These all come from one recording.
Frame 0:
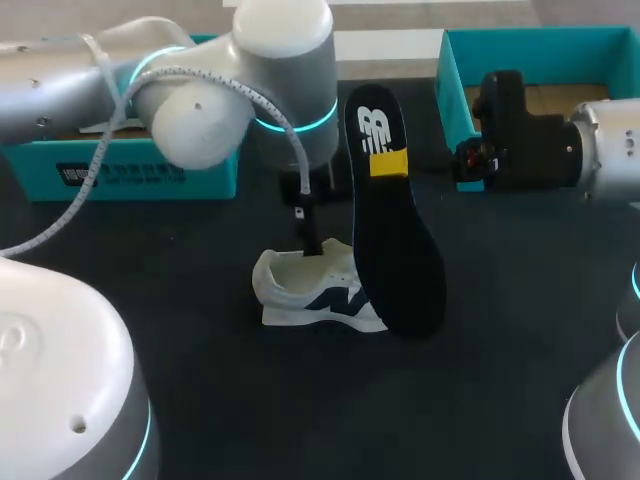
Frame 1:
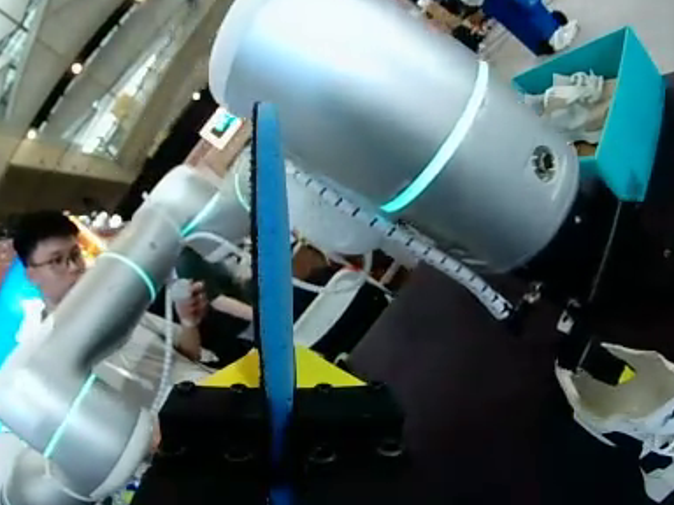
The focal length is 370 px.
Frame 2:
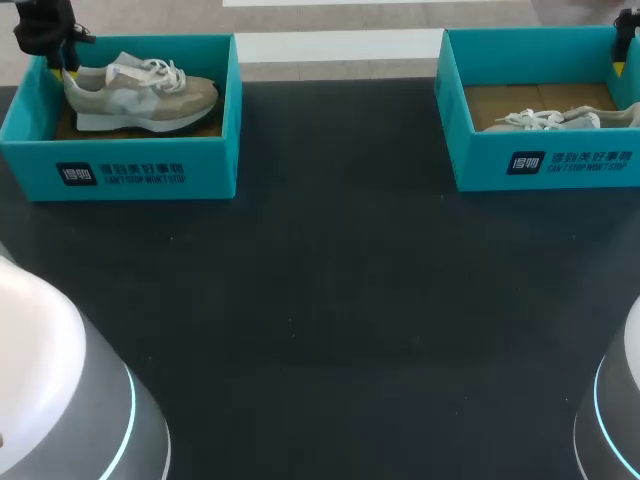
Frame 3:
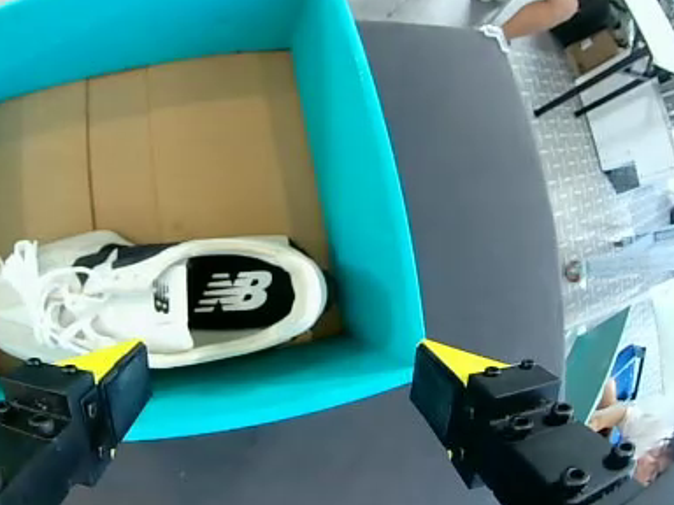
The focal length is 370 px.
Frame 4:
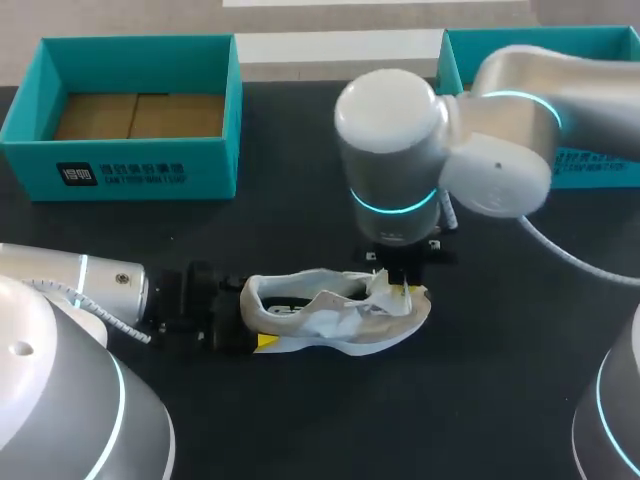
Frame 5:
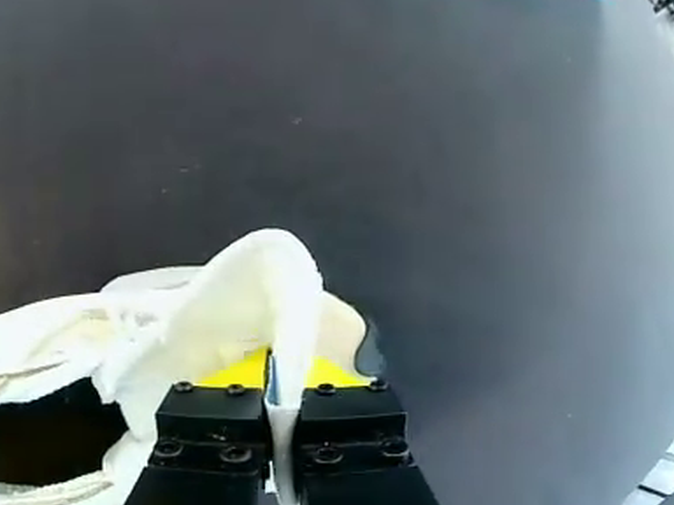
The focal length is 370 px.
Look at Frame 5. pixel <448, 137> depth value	8 in.
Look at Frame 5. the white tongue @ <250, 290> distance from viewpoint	4 in.
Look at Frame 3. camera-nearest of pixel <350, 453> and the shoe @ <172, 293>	The shoe @ <172, 293>.
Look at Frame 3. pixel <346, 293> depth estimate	12 in.
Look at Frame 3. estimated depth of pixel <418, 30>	16 in.
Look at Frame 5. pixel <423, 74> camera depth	8 in.
